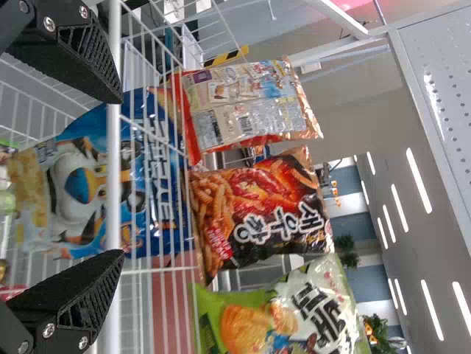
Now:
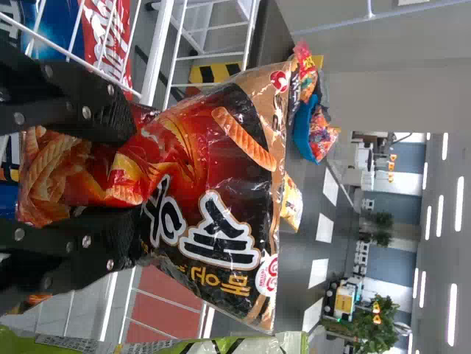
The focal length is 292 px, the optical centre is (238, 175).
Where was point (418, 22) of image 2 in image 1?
[319, 83]
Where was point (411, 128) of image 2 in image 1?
[340, 156]
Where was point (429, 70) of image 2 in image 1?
[338, 112]
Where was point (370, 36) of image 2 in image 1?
hidden
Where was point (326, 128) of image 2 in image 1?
hidden
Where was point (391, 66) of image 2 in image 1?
hidden
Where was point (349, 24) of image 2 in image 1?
hidden
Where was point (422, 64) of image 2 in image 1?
[332, 110]
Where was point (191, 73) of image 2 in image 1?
hidden
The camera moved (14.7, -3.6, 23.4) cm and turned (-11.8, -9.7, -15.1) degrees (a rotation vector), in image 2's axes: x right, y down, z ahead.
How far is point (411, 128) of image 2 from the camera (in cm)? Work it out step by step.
Same point in image 1: (340, 156)
Lens distortion: small
Without the rotation = (340, 156) rotated by (11.8, 9.7, 15.1) degrees = (413, 128)
Parallax in x = 413 - 411 = 2 px, too small to triangulate
Depth by eye ≈ 165.3 cm
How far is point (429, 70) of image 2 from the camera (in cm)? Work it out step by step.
Same point in image 1: (338, 112)
Lens distortion: small
Without the rotation = (338, 112) rotated by (11.8, 9.7, 15.1) degrees = (429, 78)
Parallax in y = 78 - 70 = 8 px, too small to triangulate
Depth by eye ≈ 125.7 cm
